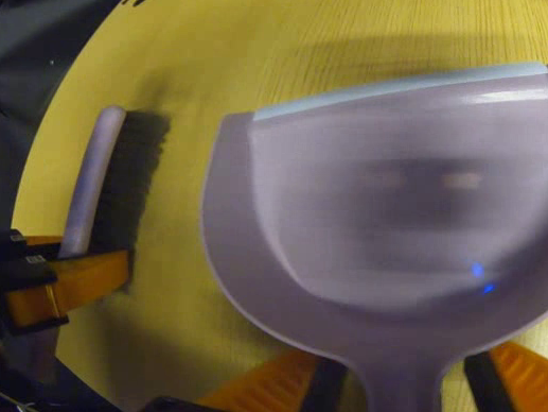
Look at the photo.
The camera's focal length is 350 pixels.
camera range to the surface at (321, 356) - 5in.
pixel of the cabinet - Not visible.
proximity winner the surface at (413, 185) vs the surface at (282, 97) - The surface at (413, 185).
